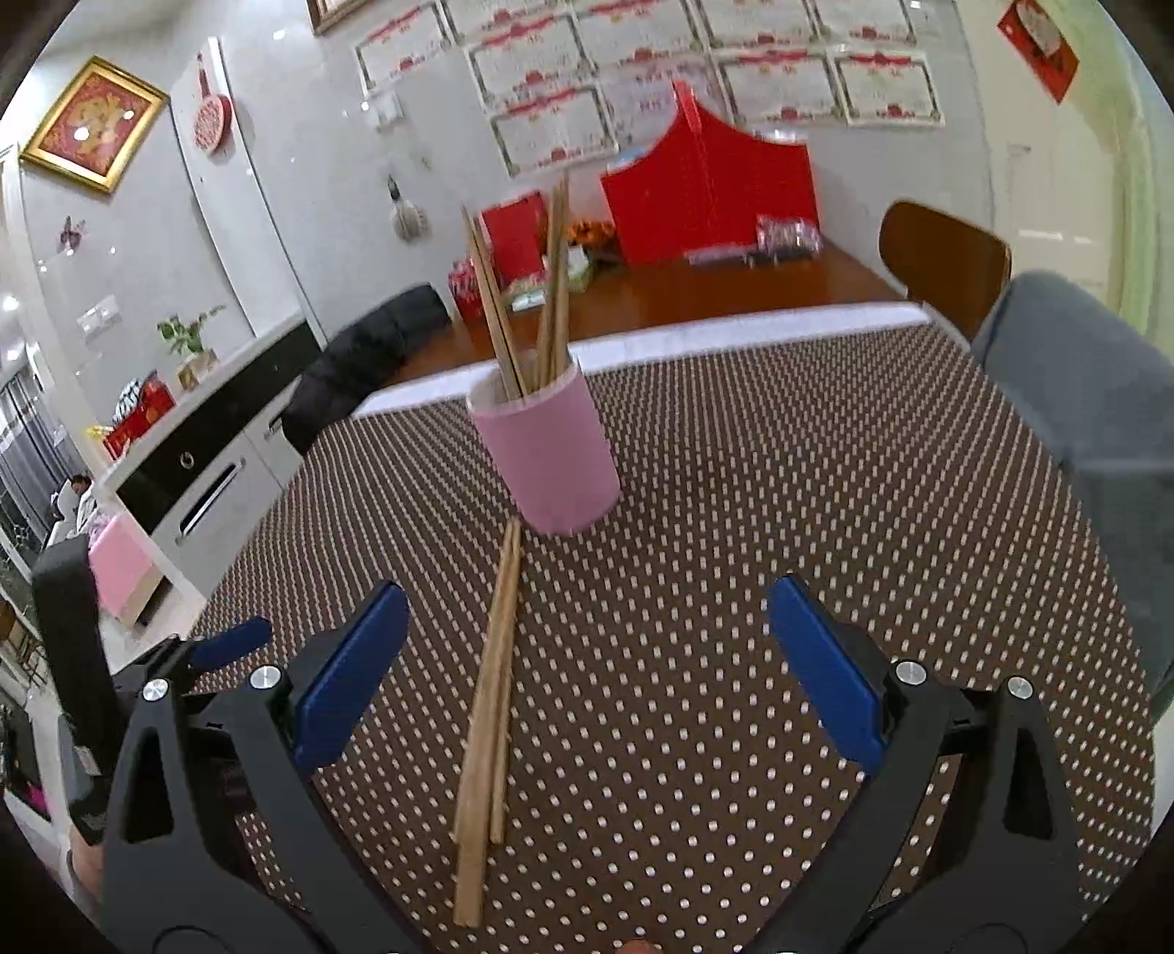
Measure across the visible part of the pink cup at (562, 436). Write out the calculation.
Real span ≈ 7.6 cm
Endpoints: (497, 469), (599, 419)
Span in the image = √((599 − 497)² + (469 − 419)²) = 114 px
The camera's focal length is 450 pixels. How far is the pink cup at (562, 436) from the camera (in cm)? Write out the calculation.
Depth = focal length × real span ÷ span in the image = 450 × 7.6 ÷ 114 = 30.0 cm
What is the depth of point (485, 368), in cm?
60.4
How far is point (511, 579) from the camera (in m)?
0.30
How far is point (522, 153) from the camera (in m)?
0.90
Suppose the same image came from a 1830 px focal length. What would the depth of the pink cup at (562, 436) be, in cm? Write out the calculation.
Depth = focal length × real span ÷ span in the image = 1830 × 7.6 ÷ 114 = 122.0 cm
